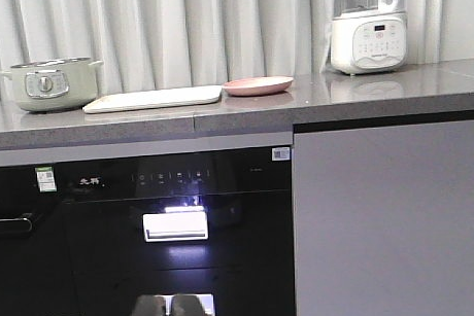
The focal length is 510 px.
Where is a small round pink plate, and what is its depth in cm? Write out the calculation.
Position in the image: (255, 86)
Opposite edges: (224, 89), (291, 83)
Apparent size = √((291 − 224)² + (89 − 83)²) = 67 px
Real size ≈ 17.8 cm
Depth = focal length × real size ÷ apparent size = 510 × 17.8 ÷ 67 = 135.5 cm
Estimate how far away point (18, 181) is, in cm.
131.6
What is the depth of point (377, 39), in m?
1.476
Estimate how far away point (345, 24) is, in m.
1.507
